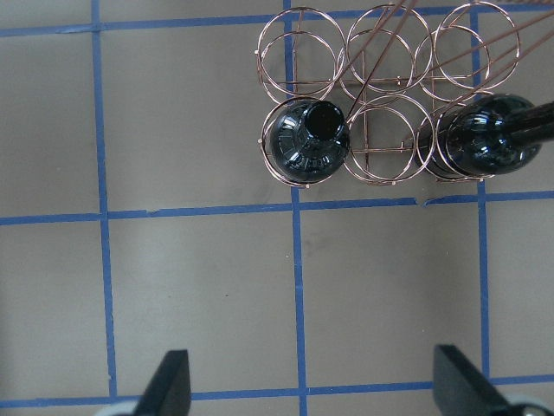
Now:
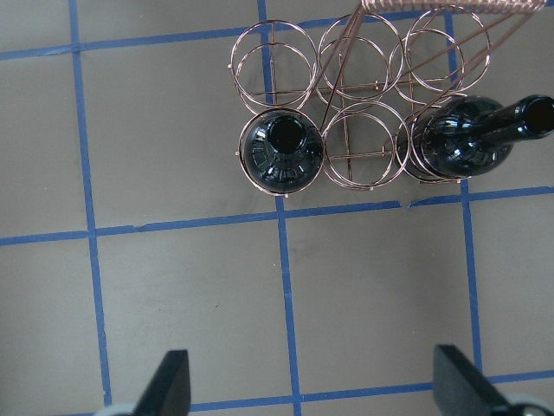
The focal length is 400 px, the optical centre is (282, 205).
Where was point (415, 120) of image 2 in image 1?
[440, 117]
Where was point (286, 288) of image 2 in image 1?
[298, 280]
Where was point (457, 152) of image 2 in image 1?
[484, 149]
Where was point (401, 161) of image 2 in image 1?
[422, 157]
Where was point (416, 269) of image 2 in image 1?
[429, 268]
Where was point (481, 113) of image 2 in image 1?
[512, 111]
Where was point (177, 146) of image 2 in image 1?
[195, 132]
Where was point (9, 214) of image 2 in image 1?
[21, 193]
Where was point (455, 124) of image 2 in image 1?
[484, 121]
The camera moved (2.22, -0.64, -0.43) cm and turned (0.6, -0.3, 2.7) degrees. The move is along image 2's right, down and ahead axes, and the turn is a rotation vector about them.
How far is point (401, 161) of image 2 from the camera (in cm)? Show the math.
In image 1: (422, 157)
Lens distortion: small
Corrected for the turn = (422, 157) rotated by (-0.6, 0.3, -2.7) degrees = (422, 155)
Disparity in x = 422 − 401 = 21 px
Pixels from centre = 422 − 282 = 140 px
Depth = (focal length × move right − pixels from centre × move ahead) ÷ disparity = (400 × 2.22 − 140 × (-0.43)) ÷ 21 = (888 − (-60.2)) ÷ 21 = 948.2 ÷ 21 = 45.2 cm
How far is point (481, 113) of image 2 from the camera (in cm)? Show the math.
In image 1: (512, 111)
Lens distortion: small
Corrected for the turn = (512, 111) rotated by (-0.6, 0.3, -2.7) degrees = (510, 104)
Disparity in x = 510 − 481 = 29 px
Pixels from centre = 510 − 282 = 228 px
Depth = (focal length × move right − pixels from centre × move ahead) ÷ disparity = (400 × 2.22 − 228 × (-0.43)) ÷ 29 = (888 − (-98.04)) ÷ 29 = 986.04 ÷ 29 = 34.0 cm
